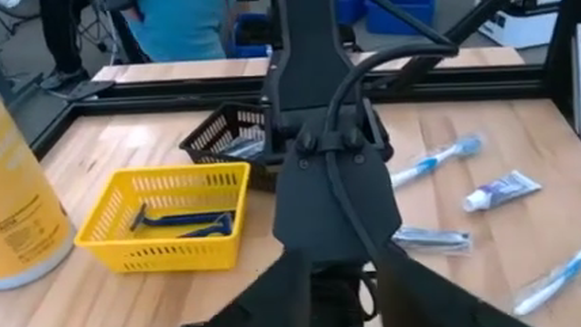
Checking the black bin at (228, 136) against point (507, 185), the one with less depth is point (507, 185).
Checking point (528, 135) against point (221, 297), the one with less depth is point (221, 297).
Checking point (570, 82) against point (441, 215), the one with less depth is point (441, 215).
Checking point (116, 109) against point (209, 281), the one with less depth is point (209, 281).
